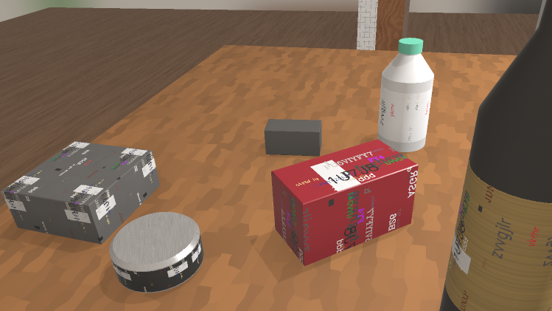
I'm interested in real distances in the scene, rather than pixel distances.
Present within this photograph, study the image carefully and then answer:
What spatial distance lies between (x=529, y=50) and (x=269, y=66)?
743 millimetres

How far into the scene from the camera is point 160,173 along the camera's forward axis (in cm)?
59.2

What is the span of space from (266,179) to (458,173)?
0.241 metres

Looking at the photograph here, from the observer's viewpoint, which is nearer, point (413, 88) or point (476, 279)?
point (476, 279)

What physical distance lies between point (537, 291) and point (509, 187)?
0.080 metres

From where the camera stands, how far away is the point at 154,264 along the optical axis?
38.9cm

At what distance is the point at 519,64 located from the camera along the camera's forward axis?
24.4 cm

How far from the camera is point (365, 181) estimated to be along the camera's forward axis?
1.353ft

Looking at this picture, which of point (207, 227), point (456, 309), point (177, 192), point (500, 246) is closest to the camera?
point (500, 246)

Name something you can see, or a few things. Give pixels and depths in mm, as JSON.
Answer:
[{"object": "block", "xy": [293, 137], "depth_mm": 599}, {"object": "bottle", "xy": [405, 98], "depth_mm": 566}, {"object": "box", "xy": [343, 199], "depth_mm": 406}, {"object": "can", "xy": [157, 252], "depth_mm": 402}]

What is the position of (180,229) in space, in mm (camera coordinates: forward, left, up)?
(429, 93, -72)

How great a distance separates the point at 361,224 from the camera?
0.433 meters

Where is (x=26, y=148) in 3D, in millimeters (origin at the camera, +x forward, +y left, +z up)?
(2235, 1250, 33)

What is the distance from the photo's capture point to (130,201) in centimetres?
51.0

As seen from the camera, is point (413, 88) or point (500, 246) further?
point (413, 88)

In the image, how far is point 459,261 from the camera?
30.8 cm

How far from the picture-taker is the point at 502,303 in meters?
0.289

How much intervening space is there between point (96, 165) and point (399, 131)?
0.383 meters
